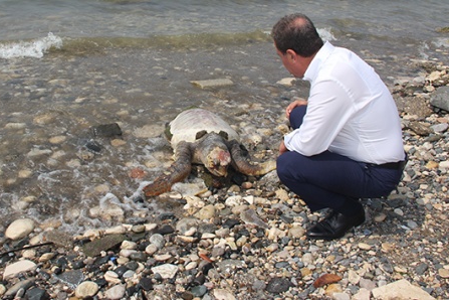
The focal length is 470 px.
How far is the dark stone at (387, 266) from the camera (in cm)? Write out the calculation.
Edges: (379, 257), (391, 273)
Real span ≈ 14.5 cm
Span in pixels = √((391 - 379)² + (273 - 257)²) = 20 px
Depth = focal length · real span / span in pixels = 470 · 14.5 / 20 = 340.8 cm
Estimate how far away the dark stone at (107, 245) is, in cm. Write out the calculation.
Edges: (83, 253), (124, 234)
Real span ≈ 35.0 cm
Span in pixels = √((124 - 83)² + (253 - 234)²) = 45 px
Depth = focal length · real span / span in pixels = 470 · 35.0 / 45 = 365.6 cm
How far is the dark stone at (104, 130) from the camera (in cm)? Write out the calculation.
Edges: (91, 133), (121, 129)
Real span ≈ 36.7 cm
Span in pixels = √((121 - 91)² + (133 - 129)²) = 30 px
Depth = focal length · real span / span in pixels = 470 · 36.7 / 30 = 575.0 cm
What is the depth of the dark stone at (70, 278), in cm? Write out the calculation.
Edges: (56, 277), (84, 277)
Real span ≈ 20.1 cm
Span in pixels = 84 - 56 = 28 px
Depth = focal length · real span / span in pixels = 470 · 20.1 / 28 = 337.4 cm
